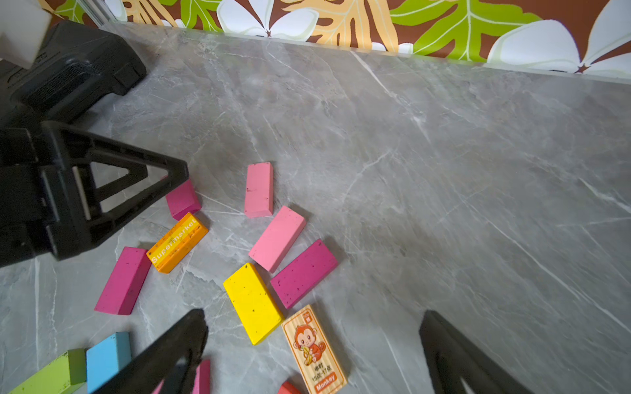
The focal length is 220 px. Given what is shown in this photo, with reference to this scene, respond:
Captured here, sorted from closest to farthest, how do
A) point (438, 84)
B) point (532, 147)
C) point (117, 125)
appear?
point (532, 147) < point (438, 84) < point (117, 125)

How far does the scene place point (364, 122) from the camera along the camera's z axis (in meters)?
0.297

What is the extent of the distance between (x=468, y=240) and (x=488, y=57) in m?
0.292

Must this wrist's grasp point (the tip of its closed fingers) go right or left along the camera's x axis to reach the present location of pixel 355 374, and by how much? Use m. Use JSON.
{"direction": "right", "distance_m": 0.033}

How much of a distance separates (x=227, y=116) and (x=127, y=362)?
0.952 feet

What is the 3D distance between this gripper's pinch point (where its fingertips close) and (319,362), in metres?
0.105

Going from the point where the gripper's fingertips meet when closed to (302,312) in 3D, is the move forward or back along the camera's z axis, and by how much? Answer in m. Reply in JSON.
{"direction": "forward", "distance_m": 0.095}

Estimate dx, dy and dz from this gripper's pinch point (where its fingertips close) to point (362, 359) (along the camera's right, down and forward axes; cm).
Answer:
(4.0, 7.5, 8.8)

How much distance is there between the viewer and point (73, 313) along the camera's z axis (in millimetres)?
234

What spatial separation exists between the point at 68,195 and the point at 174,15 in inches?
22.79

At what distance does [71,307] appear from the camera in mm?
237

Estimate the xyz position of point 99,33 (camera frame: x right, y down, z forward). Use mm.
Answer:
(-349, -248, 361)

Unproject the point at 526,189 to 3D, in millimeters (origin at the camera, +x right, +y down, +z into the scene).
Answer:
(223, -7, 231)

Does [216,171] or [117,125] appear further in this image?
[117,125]

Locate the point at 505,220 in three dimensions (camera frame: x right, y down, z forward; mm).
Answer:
(191, 22, 220)

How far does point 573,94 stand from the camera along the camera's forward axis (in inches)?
10.91

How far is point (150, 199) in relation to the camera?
157 millimetres

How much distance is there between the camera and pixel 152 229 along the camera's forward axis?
0.874 feet

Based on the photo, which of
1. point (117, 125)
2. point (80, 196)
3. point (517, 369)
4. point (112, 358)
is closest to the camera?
point (80, 196)

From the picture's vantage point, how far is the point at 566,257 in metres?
0.199

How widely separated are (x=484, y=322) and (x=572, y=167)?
0.190m

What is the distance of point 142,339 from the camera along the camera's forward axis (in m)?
0.214

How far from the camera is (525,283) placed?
194 millimetres

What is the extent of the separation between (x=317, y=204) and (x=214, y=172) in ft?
0.478

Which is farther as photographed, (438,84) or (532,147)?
(438,84)

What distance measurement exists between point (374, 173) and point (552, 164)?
189mm

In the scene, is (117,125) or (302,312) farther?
(117,125)
